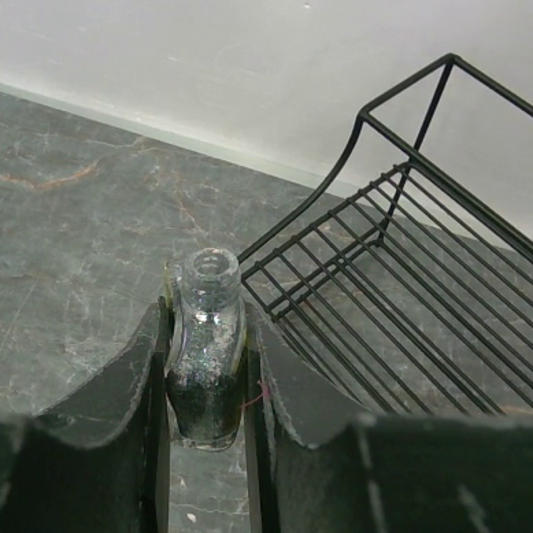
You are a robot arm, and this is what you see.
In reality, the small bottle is 0.6 inches wide.
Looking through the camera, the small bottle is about 4.4 inches away.
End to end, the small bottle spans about 1.7 inches.
